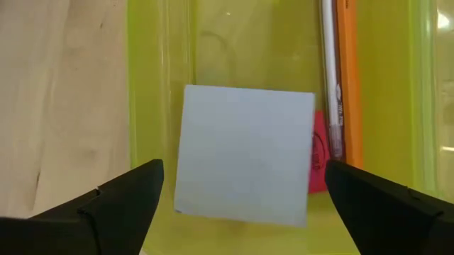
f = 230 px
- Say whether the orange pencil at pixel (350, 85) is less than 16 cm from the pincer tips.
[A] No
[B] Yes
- B
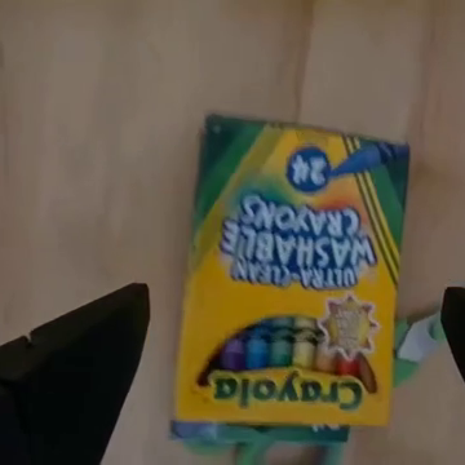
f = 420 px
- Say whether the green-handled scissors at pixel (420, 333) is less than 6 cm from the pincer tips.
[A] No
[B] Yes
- A
